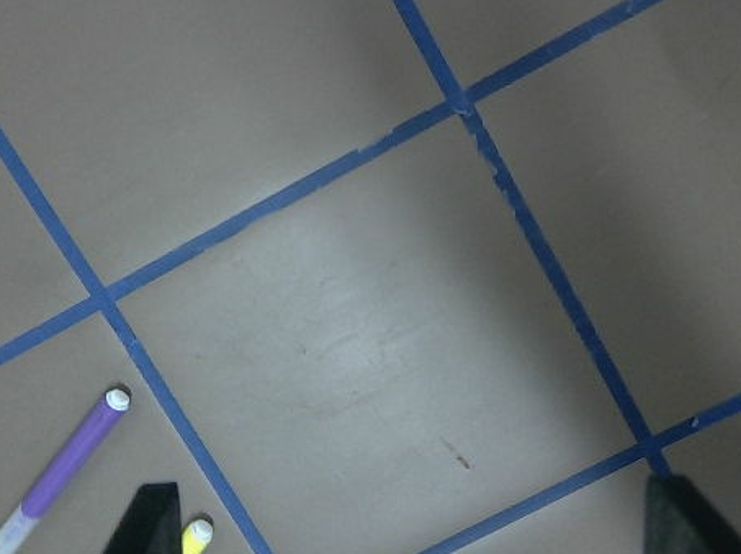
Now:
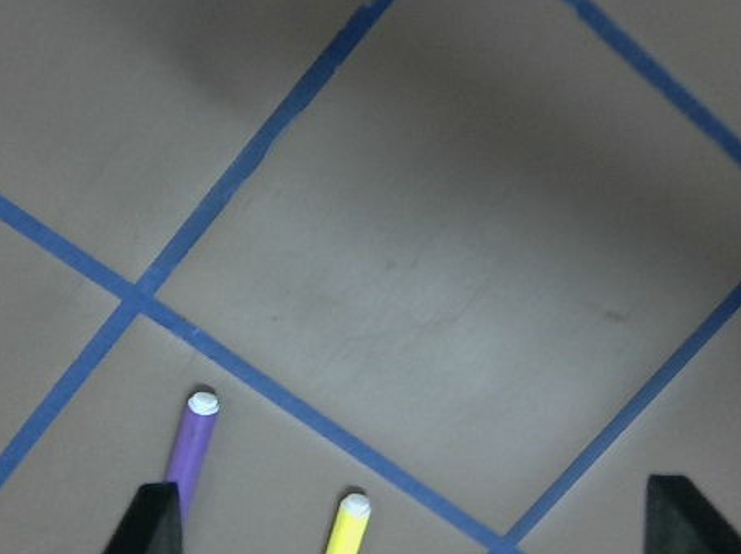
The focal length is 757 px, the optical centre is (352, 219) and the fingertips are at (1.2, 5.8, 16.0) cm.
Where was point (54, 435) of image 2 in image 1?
out of view
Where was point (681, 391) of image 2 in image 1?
[497, 545]
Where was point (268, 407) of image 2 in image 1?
[165, 423]
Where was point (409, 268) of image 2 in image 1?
[316, 358]
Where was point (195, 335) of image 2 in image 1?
[133, 345]
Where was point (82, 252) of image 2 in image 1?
[77, 248]
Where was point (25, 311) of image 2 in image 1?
[17, 274]
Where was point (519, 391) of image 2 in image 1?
[362, 493]
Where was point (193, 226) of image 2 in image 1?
[166, 262]
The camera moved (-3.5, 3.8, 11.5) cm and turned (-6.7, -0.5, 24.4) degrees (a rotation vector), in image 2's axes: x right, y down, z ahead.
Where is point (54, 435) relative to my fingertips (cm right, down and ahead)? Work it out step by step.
Same point in image 1: out of view, so can't triangulate
Depth ≈ 34.7 cm
Right of the camera = (x - centre x) * depth / focal length = (54 - 352) * 34.7 / 757 = -13.7 cm
Down from the camera = (y - centre y) * depth / focal length = (435 - 219) * 34.7 / 757 = 9.9 cm
From the fingertips = (right, down, depth) - fingertips = (-13.7, 9.9, 34.7) - (1.2, 5.8, 16.0) = (-14.9, 4.1, 18.7) cm
If I closed now, would that point be between the fingertips? no
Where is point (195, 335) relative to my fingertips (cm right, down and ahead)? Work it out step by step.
Same point in image 1: (133, 345)
Lens distortion: small
Corrected for the turn = (133, 345) rotated by (6.7, 0.5, -24.4) degrees = (196, 334)
Parallax in x = 196 - 195 = 1 px, too small to triangulate
Depth ≈ 34.1 cm
Right of the camera = (x - centre x) * depth / focal length = (195 - 352) * 34.1 / 757 = -7.1 cm
Down from the camera = (y - centre y) * depth / focal length = (335 - 219) * 34.1 / 757 = 5.2 cm
From the fingertips = (right, down, depth) - fingertips = (-7.1, 5.2, 34.1) - (1.2, 5.8, 16.0) = (-8.3, -0.6, 18.1) cm
If I closed now, would that point be between the fingertips? no
